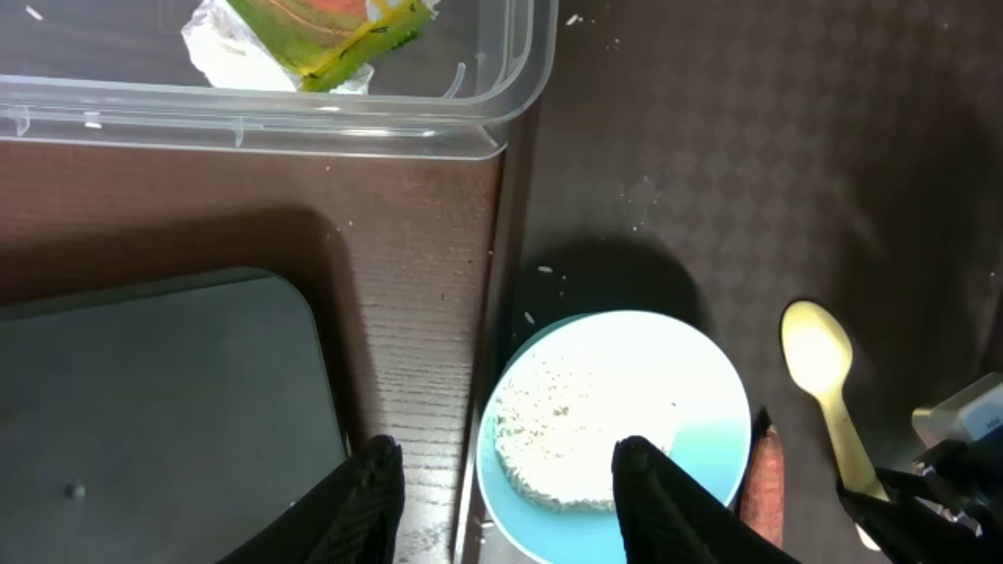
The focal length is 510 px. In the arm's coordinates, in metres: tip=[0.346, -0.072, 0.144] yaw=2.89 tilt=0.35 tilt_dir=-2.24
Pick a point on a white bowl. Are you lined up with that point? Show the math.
White bowl: at (720, 411)
Where the gripper would land: (456, 311)
Gap right in the image ≈ 0.118 m
Gap up in the image ≈ -0.043 m
Image right, in the arm's axes = (cos(yaw), sin(yaw)) = (cos(2.89), sin(2.89)) = (-0.969, 0.249)
Image up, in the arm's axes = (-sin(yaw), cos(yaw)) = (-0.249, -0.969)
Move = gap right · image right + gap up · image up = 0.118 · (-0.969, 0.249) + (-0.043) · (-0.249, -0.969) = (-0.104, 0.071) m
New position = tip + move = (0.346, -0.072) + (-0.104, 0.071) = (0.242, -0.001) m
Length of the move = √((-0.104)² + 0.071²) = 0.126 m
Lined up (within 0.02 m)? 0.126 ≥ 0.02, so no
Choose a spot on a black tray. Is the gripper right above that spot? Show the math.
Black tray: at (159, 409)
Where the gripper would land: (456, 311)
Gap right in the image ≈ -0.136 m
Gap up in the image ≈ -0.044 m
Image right, in the arm's axes = (cos(yaw), sin(yaw)) = (cos(2.89), sin(2.89)) = (-0.969, 0.249)
Image up, in the arm's axes = (-sin(yaw), cos(yaw)) = (-0.249, -0.969)
Move = gap right · image right + gap up · image up = -0.136 · (-0.969, 0.249) + (-0.044) · (-0.249, -0.969) = (0.143, 0.009) m
New position = tip + move = (0.346, -0.072) + (0.143, 0.009) = (0.489, -0.063) m
Length of the move = √(0.143² + 0.009²) = 0.143 m
Lined up (within 0.02 m)? 0.143 ≥ 0.02, so no
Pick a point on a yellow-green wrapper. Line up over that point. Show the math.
Yellow-green wrapper: at (322, 33)
Where the gripper would land: (456, 311)
Gap right in the image ≈ -0.049 m
Gap up in the image ≈ 0.107 m
Image right, in the arm's axes = (cos(yaw), sin(yaw)) = (cos(2.89), sin(2.89)) = (-0.969, 0.249)
Image up, in the arm's axes = (-sin(yaw), cos(yaw)) = (-0.249, -0.969)
Move = gap right · image right + gap up · image up = -0.049 · (-0.969, 0.249) + 0.107 · (-0.249, -0.969) = (0.021, -0.116) m
New position = tip + move = (0.346, -0.072) + (0.021, -0.116) = (0.367, -0.188) m
Length of the move = √(0.021² + (-0.116)²) = 0.118 m
Lined up before moving (within 0.02 m)? 0.118 ≥ 0.02, so no
